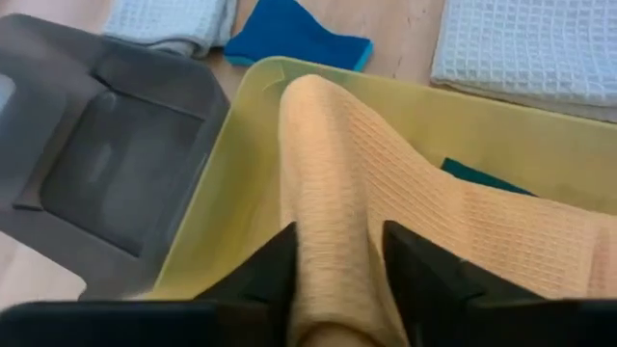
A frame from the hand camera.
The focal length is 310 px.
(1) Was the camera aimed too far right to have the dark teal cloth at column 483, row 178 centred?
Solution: No.
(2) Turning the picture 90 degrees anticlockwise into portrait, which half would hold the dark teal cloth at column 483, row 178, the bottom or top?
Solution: Top.
